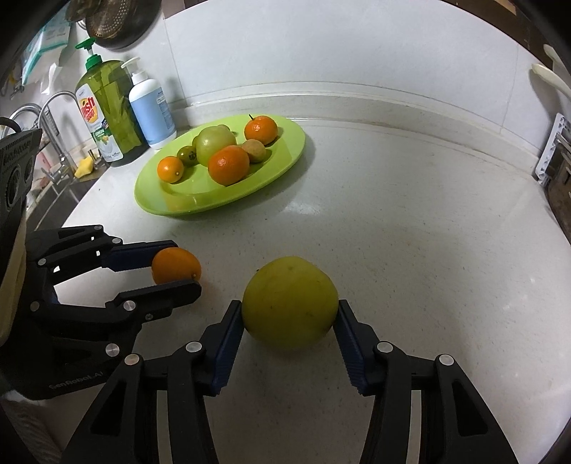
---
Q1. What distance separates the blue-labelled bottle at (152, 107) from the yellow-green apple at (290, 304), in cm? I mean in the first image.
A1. Around 37.6 centimetres

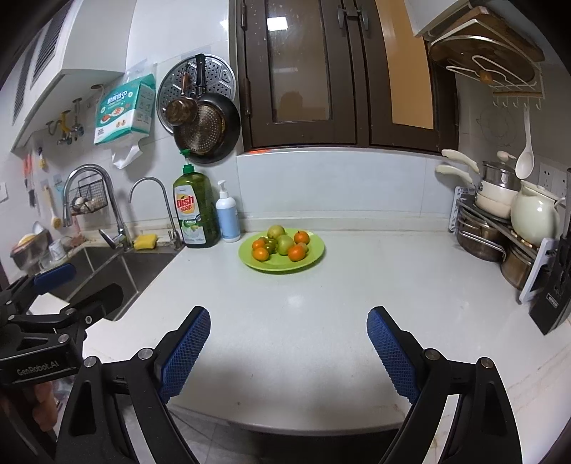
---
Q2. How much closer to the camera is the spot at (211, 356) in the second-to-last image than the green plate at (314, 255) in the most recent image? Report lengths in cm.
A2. 45.4 centimetres

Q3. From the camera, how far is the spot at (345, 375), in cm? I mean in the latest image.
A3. Around 26.4 centimetres

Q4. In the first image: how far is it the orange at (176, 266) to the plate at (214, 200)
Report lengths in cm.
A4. Around 8.4 centimetres

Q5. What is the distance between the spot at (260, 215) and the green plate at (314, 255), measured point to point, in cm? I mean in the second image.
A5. Around 26.5 centimetres

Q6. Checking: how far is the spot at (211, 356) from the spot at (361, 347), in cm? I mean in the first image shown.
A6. Around 5.8 centimetres

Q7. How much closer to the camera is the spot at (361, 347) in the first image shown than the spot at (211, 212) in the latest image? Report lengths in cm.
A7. 53.9 centimetres

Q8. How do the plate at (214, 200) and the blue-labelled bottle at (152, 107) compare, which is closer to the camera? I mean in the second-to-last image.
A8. The plate

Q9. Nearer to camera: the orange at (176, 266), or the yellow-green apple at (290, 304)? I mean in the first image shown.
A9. The yellow-green apple

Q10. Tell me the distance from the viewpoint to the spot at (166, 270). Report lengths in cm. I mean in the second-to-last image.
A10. Around 12.1 centimetres

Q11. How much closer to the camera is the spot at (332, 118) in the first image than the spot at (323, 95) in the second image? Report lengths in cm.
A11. 27.4 centimetres

